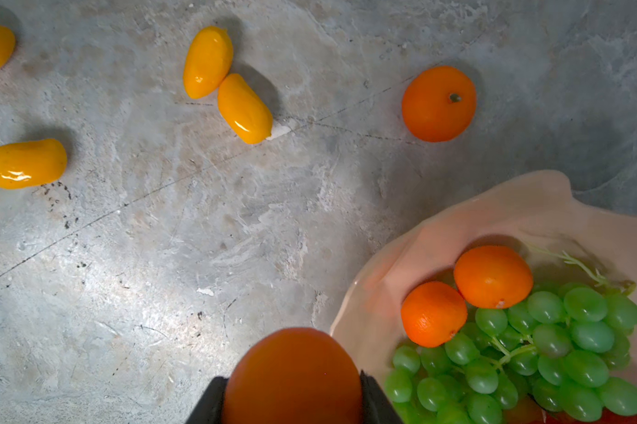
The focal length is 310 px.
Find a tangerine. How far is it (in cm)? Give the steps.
Position in the image: (293, 395)
Edges: (222, 411), (361, 411)
Span in the image = 361 − 222 = 139 px
True span ≈ 3.6 cm
Depth = focal length × true span ÷ span in the image = 310 × 3.6 ÷ 139 = 8.0 cm
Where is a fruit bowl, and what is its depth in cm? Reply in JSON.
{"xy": [528, 214], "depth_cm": 18.0}
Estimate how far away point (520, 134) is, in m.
0.220
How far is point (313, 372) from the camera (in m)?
0.080
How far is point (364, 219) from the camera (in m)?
0.218
